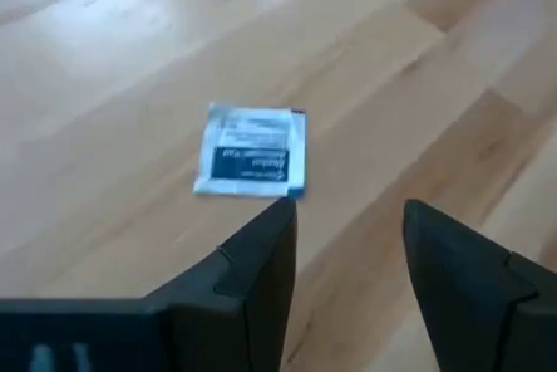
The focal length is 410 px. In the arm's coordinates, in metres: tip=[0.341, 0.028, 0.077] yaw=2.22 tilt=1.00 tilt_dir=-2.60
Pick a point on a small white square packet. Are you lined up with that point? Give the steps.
Small white square packet: pixel (251, 151)
Going straight down, the gripper lands at: (317, 303)
Offset right in the image: about -0.034 m
Offset up in the image: about 0.073 m
Image right, in the arm's axes = (cos(yaw), sin(yaw)) = (cos(2.22), sin(2.22)) = (-0.605, 0.797)
Image up, in the arm's axes = (-sin(yaw), cos(yaw)) = (-0.797, -0.605)
Move = offset right * image right + offset up * image up = -0.034 * (-0.605, 0.797) + 0.073 * (-0.797, -0.605) = (-0.038, -0.071) m
New position = tip + move = (0.341, 0.028) + (-0.038, -0.071) = (0.303, -0.043) m
Length of the move = sqrt((-0.038)^2 + (-0.071)^2) = 0.081 m
Lined up (within 0.02 m)? 0.081 >= 0.02, so no
